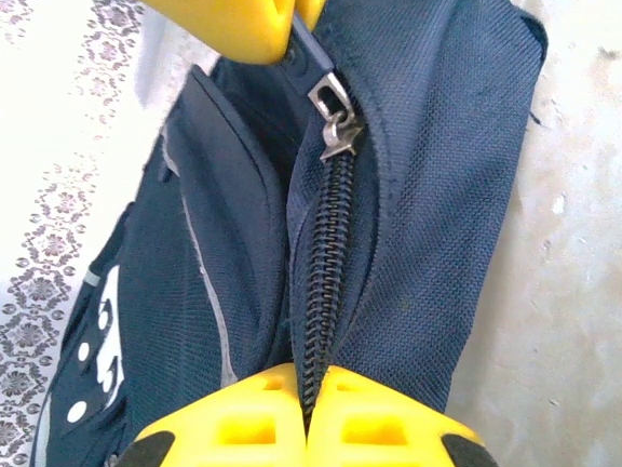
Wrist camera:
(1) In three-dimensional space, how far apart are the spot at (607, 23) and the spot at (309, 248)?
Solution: 15 cm
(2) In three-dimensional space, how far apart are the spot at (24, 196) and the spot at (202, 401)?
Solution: 60 cm
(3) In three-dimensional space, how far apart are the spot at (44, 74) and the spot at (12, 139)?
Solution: 10 cm
